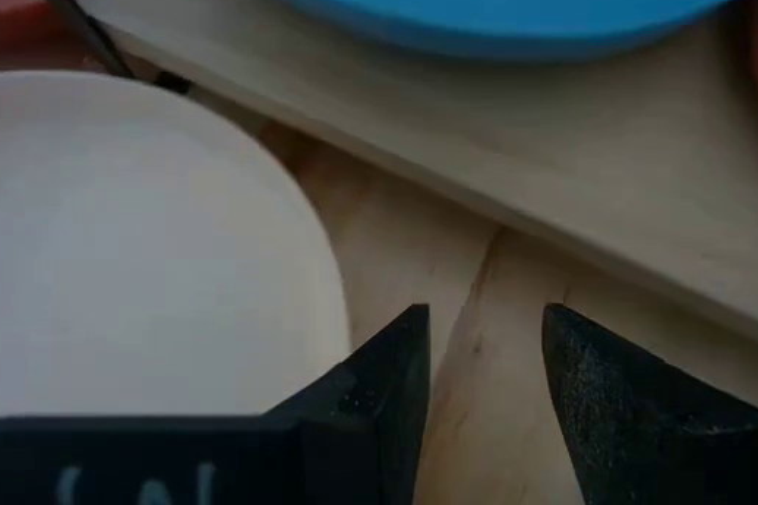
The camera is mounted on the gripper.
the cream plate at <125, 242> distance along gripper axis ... 3.9 centimeters
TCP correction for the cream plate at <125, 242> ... 11.0 centimeters to the left, 0.7 centimeters up
